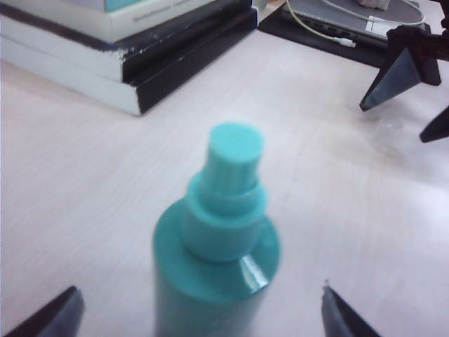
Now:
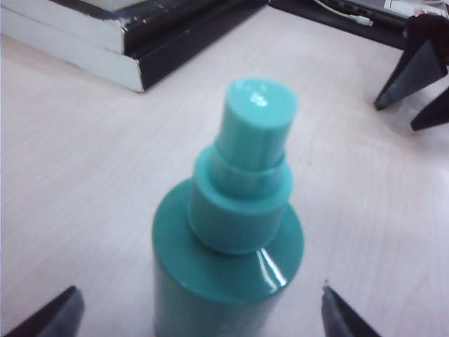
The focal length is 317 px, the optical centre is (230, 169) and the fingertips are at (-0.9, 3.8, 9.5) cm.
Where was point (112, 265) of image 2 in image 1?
[115, 275]
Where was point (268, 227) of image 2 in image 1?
[247, 238]
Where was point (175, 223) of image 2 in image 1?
[170, 237]
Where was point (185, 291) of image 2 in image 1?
[180, 294]
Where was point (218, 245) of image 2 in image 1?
[206, 255]
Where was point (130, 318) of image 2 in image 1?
[133, 322]
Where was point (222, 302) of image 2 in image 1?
[211, 302]
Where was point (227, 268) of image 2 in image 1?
[214, 273]
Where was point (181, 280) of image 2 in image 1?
[177, 284]
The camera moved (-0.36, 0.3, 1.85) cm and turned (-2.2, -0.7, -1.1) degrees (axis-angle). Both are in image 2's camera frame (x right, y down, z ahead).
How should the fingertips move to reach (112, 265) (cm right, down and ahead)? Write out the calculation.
Match in image 1: (115, 275)
Lens distortion: small
Without the rotation = (115, 275) rotated by (2.2, 0.7, 1.1) degrees = (119, 259)
Disparity in x = 119 - 112 = 7 px, too small to triangulate
Estimated depth ≈ 15.6 cm
Right of the camera = (x - centre x) · depth / focal length = (112 - 230) · 15.6 / 317 = -5.8 cm
Down from the camera = (y - centre y) · depth / focal length = (265 - 169) · 15.6 / 317 = 4.7 cm
Offset = (right, down, depth) - fingertips = (-5.8, 4.7, 15.6) - (-0.9, 3.8, 9.5) = (-4.9, 0.9, 6.1) cm
Between the fingers? no
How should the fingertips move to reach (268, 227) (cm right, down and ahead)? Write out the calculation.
Match in image 1: (247, 238)
Lens distortion: small
Without the rotation = (247, 238) rotated by (2.2, 0.7, 1.1) degrees = (250, 226)
Disparity in x = 250 - 268 = -18 px
Pixels from centre = 250 - 230 = 20 px
Depth = (focal length · move right - pixels from centre · move ahead) / disparity = (317 · (-0.36) - 20 · 1.85) / (-18) = (-114.12 - 37) / (-18) = -151.12 / (-18) = 8.4 cm
Right of the camera = (x - centre x) · depth / focal length = (268 - 230) · 8.4 / 317 = 1.0 cm
Down from the camera = (y - centre y) · depth / focal length = (227 - 169) · 8.4 / 317 = 1.5 cm
Offset = (right, down, depth) - fingertips = (1.0, 1.5, 8.4) - (-0.9, 3.8, 9.5) = (1.9, -2.3, -1.1) cm
Between the fingers? no
